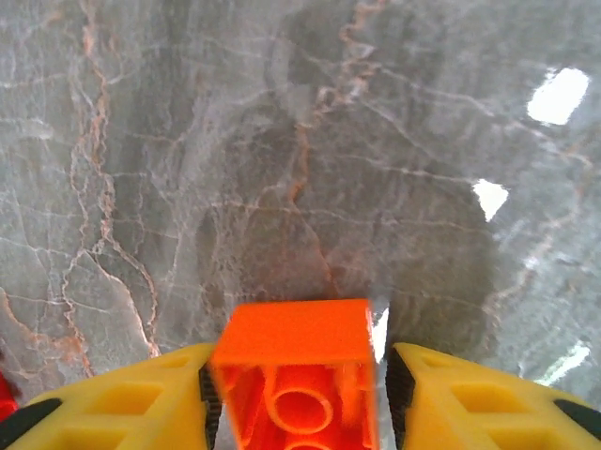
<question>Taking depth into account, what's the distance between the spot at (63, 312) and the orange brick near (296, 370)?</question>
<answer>74 mm</answer>
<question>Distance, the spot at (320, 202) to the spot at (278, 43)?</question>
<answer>33 mm</answer>
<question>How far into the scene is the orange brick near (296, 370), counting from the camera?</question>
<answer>74 mm</answer>
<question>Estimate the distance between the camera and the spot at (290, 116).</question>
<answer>75 mm</answer>
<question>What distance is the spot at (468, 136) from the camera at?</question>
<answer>71 mm</answer>
